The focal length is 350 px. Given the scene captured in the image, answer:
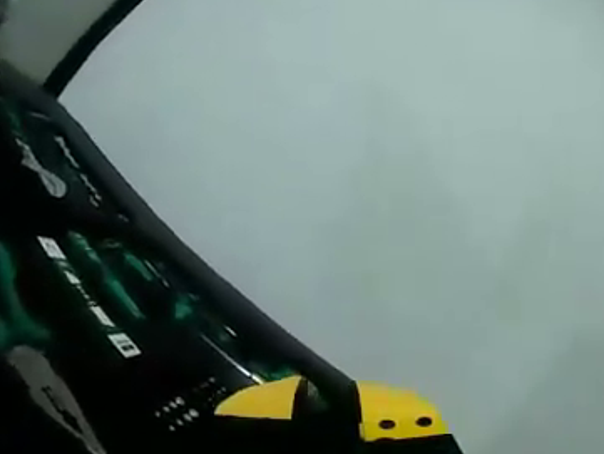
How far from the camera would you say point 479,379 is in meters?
0.515

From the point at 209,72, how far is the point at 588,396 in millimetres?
1036

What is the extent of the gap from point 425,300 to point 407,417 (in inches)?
20.27

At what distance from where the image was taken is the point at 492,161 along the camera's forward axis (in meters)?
0.573

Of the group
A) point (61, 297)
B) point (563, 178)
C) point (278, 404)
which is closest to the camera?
point (278, 404)

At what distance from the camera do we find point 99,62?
31.52 inches

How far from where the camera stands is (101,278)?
0.212 m

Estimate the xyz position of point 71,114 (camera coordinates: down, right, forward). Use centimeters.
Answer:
(-29.8, -63.9, 78.5)

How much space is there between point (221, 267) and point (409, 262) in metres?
0.331

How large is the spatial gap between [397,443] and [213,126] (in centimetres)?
69.6

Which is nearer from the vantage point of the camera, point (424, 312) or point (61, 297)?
point (61, 297)

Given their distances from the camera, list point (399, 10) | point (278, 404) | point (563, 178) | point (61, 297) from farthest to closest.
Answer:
point (399, 10) → point (563, 178) → point (61, 297) → point (278, 404)

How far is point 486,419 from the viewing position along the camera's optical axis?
19.57 inches

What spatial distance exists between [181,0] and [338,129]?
24.18 inches

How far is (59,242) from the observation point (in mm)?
202

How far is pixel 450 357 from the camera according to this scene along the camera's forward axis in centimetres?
53.3

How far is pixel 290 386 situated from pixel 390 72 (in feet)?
2.193

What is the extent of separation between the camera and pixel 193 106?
70.6 cm

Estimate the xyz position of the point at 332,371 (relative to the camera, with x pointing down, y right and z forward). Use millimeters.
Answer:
(216, 42, 498)

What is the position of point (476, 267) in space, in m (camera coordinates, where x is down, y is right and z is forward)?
(0.070, 0.295, 0.550)

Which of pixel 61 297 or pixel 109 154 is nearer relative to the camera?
pixel 61 297

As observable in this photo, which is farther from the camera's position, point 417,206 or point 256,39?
point 256,39

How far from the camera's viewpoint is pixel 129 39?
794mm
